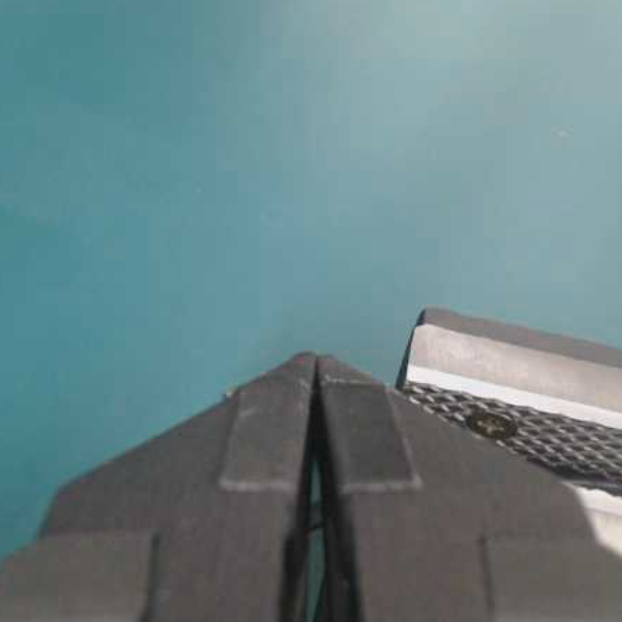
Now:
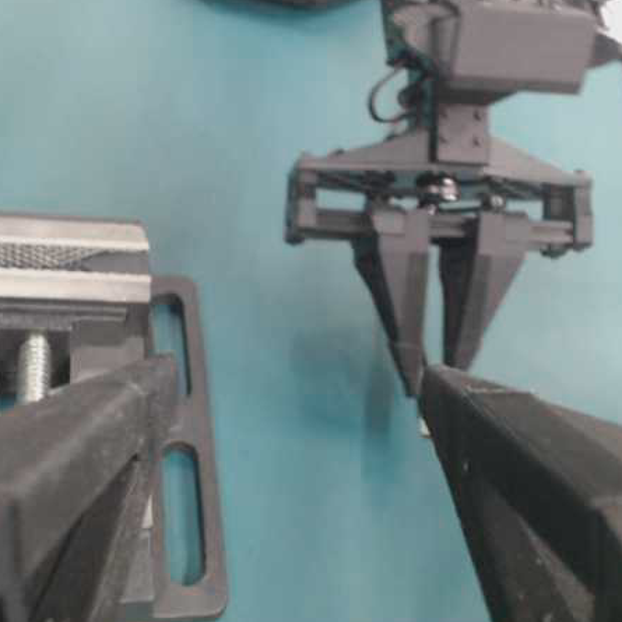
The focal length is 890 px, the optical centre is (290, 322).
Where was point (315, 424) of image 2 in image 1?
out of view
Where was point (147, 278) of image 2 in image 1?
out of view
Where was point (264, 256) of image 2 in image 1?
out of view
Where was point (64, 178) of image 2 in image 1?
[604, 254]
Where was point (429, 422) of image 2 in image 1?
on the gripper
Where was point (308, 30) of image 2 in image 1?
out of view
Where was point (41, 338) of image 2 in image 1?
out of view
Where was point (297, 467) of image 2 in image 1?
out of view
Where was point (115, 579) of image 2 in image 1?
on the gripper
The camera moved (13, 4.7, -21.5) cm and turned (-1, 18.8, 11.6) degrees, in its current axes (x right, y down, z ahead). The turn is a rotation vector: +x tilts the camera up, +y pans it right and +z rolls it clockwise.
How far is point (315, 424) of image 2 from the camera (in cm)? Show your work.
Same point in image 1: out of view, so can't triangulate
Estimated depth ≈ 45.4 cm
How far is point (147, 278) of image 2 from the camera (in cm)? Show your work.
Same point in image 1: out of view, so can't triangulate
Estimated depth ≈ 41.2 cm
